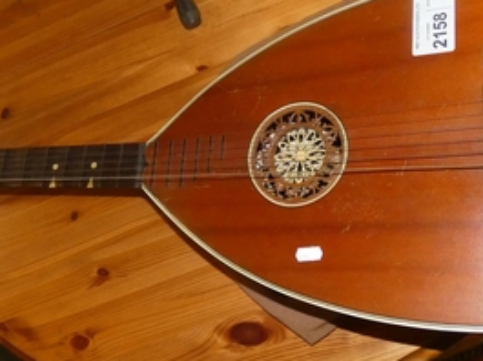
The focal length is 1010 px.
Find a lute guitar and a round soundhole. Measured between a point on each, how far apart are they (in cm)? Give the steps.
Lute guitar: pixel (396, 161), depth ≈ 111.0 cm
Round soundhole: pixel (298, 154), depth ≈ 115.2 cm
Gap in the image plane ≈ 10.7 cm
Depth gap = 115.2 − 111.0 = 4.2 cm
Total distance = √(gap in the image plane² + depth gap²) = √(10.7² + 4.2²) = 11.5 cm
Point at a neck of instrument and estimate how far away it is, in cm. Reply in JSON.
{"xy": [48, 168], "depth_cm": 126.7}
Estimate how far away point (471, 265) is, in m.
1.058
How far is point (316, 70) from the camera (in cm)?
117.4
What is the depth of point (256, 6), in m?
1.281
